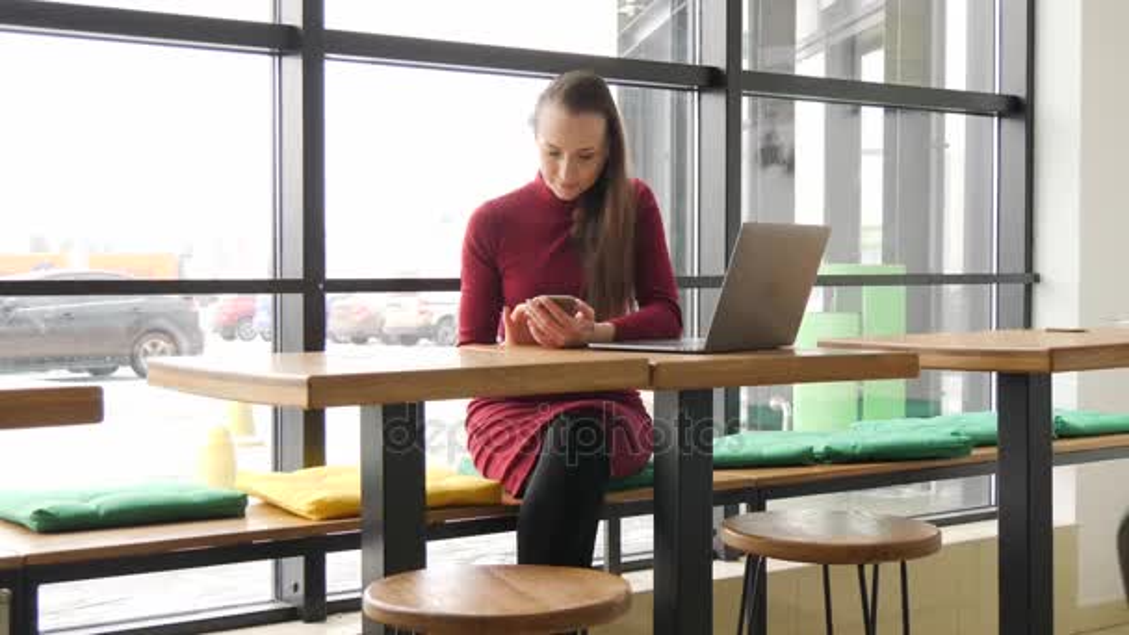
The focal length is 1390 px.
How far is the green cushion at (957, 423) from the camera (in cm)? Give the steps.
Edges: (851, 426), (996, 417)
Physical span ≈ 38.8 cm
Apparent span = √((996 - 851)² + (426 - 417)²) = 145 px
Depth = focal length · physical span / apparent span = 1390 · 38.8 / 145 = 371.9 cm
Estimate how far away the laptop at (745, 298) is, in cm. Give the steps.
Edges: (590, 347), (830, 229)
Physical span ≈ 43.2 cm
Apparent span = √((830 - 590)² + (347 - 229)²) = 267 px
Depth = focal length · physical span / apparent span = 1390 · 43.2 / 267 = 224.9 cm
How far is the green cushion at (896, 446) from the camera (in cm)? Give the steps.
Edges: (822, 447), (971, 445)
Physical span ≈ 34.2 cm
Apparent span = √((971 - 822)² + (447 - 445)²) = 149 px
Depth = focal length · physical span / apparent span = 1390 · 34.2 / 149 = 319.0 cm
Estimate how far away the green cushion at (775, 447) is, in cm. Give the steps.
Edges: (712, 449), (821, 445)
Physical span ≈ 24.0 cm
Apparent span = √((821 - 712)² + (449 - 445)²) = 109 px
Depth = focal length · physical span / apparent span = 1390 · 24.0 / 109 = 306.1 cm
